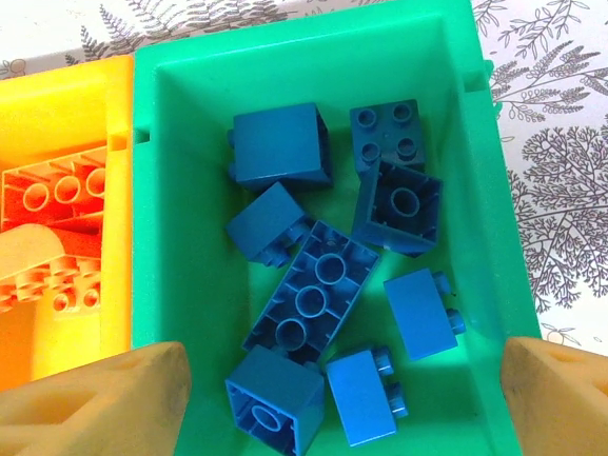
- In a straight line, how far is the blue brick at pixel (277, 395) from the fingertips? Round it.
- 0.07 m
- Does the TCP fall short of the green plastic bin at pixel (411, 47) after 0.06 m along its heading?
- yes
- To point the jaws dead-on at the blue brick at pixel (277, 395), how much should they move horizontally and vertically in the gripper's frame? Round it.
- left 0.02 m / down 0.05 m
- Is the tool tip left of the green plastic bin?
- yes
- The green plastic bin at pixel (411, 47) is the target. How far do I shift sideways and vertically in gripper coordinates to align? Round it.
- right 0.02 m / up 0.06 m
